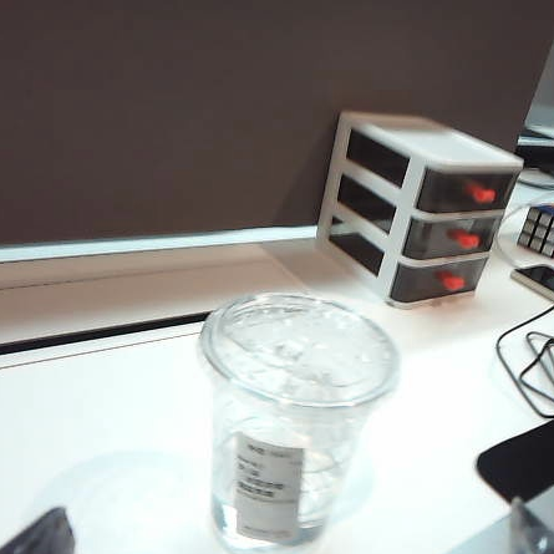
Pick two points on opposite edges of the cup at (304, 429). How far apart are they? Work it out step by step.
Physical size ≈ 13.1 cm
Opposite edges: (295, 293), (313, 541)
Size in pixels = √((313 - 295)² + (541 - 293)²) = 249 px
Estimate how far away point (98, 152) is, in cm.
49.0
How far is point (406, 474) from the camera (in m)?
0.373
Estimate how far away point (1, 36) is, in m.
0.407
